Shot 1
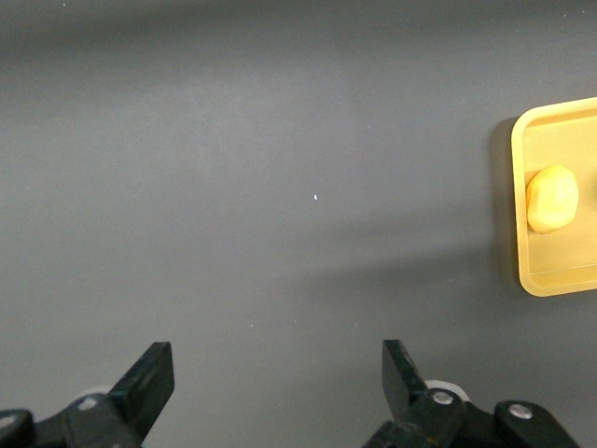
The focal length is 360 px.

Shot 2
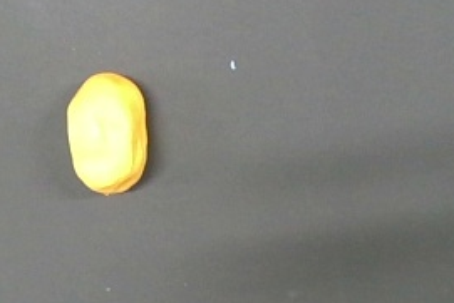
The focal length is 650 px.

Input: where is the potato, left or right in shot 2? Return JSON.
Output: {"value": "left"}
